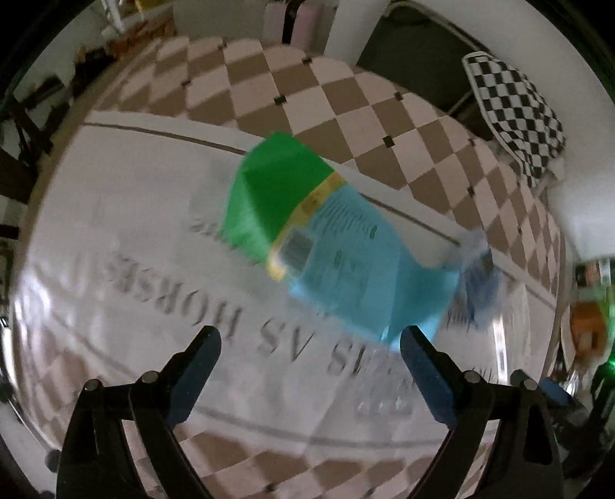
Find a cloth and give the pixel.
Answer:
(515, 111)

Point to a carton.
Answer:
(331, 246)

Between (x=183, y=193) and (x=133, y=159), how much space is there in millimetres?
83

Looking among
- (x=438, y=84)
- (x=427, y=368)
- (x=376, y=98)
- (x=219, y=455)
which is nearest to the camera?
(x=427, y=368)

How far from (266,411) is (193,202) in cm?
20.0

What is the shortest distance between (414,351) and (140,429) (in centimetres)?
11.2

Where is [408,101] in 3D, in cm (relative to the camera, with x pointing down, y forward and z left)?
(-22.9, 25.7, -13.9)

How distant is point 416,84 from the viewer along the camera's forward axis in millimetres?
665

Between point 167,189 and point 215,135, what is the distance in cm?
7.1

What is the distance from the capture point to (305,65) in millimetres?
230

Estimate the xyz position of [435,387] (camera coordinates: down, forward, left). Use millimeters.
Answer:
(48, 73, -48)

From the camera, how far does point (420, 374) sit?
0.290ft

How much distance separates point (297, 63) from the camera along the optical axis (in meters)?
0.228

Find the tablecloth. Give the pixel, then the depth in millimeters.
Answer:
[127, 200], 174 millimeters

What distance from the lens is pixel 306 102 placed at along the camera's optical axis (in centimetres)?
22.2

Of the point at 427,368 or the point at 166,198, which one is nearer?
the point at 427,368

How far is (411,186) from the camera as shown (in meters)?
0.235

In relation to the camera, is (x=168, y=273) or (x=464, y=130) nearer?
(x=168, y=273)

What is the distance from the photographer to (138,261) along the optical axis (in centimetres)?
17.5

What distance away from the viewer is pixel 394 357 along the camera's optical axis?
21.1 cm
